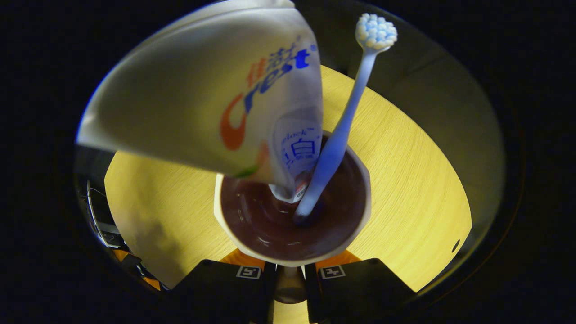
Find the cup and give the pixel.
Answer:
(289, 213)

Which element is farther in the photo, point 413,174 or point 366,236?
point 413,174

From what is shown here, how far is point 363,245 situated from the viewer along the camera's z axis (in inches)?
5.74

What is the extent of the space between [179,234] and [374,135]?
35.7cm

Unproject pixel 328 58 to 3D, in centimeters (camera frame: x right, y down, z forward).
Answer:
(8.9, -27.1, 22.8)

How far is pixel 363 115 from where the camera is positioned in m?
0.212

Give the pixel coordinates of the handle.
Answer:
(290, 285)

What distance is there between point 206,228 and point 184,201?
0.194 ft

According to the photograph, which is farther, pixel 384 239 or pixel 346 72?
pixel 346 72

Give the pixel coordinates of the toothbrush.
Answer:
(346, 126)

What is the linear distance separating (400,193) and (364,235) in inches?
3.53

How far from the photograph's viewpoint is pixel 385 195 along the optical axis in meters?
0.166

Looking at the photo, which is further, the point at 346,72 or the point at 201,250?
the point at 346,72

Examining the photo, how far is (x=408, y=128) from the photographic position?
0.202 m

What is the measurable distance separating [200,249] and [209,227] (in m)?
0.050

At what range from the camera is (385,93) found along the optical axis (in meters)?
0.212

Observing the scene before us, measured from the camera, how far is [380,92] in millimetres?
224

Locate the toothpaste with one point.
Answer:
(215,99)

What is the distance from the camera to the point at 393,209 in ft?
0.520

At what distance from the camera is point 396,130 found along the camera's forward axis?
0.659 feet

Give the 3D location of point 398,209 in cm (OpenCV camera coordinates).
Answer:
(16.1, 7.2, 15.8)
